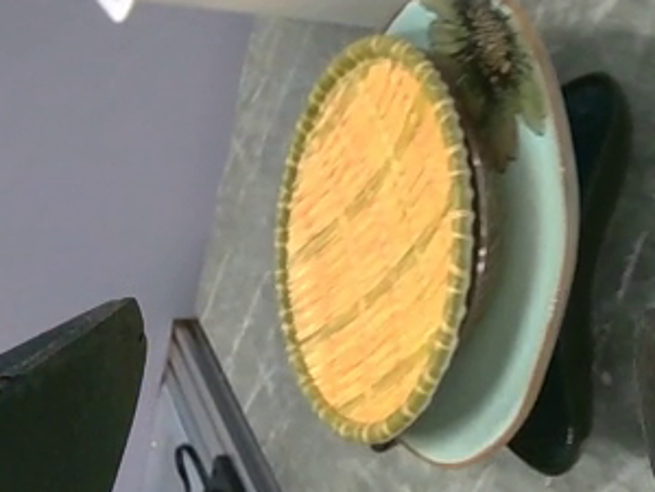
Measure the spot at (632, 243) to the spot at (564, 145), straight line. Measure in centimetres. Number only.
8.1

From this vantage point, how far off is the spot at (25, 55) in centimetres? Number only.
74.0

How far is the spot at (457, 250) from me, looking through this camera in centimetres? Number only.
30.7

